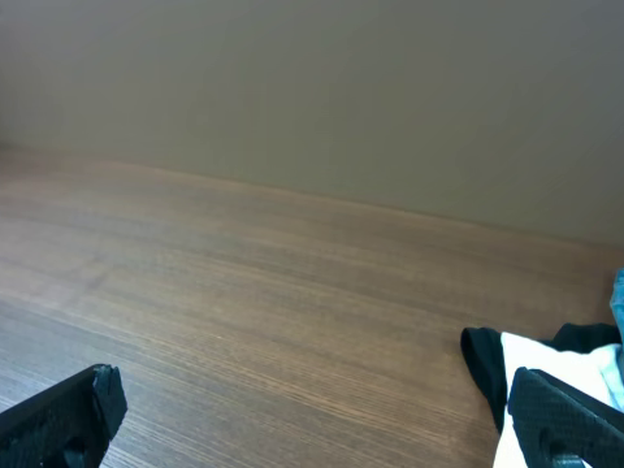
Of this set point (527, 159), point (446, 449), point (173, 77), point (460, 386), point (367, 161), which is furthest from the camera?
point (173, 77)

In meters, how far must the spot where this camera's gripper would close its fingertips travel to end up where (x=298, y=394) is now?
0.237

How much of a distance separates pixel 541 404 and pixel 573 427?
0.010 metres

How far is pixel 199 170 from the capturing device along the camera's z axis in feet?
2.376

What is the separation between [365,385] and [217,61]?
0.508 m

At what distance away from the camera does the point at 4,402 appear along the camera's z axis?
305 mm

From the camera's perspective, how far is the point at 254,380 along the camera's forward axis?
32.7 centimetres

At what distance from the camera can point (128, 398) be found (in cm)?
31.0

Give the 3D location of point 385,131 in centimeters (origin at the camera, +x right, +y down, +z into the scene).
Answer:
(10.1, -14.0, 57.6)

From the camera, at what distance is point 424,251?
1.665ft

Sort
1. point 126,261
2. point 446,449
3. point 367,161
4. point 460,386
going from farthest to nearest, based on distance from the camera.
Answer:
1. point 367,161
2. point 126,261
3. point 460,386
4. point 446,449

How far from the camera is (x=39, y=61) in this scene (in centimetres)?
74.5

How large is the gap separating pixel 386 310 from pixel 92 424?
1.126 feet

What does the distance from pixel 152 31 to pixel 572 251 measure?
2.175 ft

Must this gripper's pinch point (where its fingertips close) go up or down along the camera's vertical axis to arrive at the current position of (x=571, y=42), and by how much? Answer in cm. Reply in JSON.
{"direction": "up", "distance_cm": 24.5}

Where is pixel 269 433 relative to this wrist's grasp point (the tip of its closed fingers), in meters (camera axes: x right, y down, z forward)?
(-0.030, 0.101, 0.191)

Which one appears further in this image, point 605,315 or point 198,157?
point 198,157

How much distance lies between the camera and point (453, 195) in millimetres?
583

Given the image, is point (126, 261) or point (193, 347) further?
point (126, 261)

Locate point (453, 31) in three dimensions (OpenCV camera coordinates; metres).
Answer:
(0.167, -0.239, 0.492)

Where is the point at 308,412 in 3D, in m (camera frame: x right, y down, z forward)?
(-0.002, 0.128, 0.301)

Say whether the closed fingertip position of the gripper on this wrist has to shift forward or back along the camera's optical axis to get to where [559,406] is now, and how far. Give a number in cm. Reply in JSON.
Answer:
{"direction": "back", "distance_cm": 1.8}

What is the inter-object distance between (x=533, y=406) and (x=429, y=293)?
35.4cm

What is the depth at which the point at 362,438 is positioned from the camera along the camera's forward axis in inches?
11.13

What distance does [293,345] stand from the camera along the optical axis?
0.362 m

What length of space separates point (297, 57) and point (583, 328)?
0.464 meters

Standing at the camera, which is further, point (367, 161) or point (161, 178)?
point (161, 178)
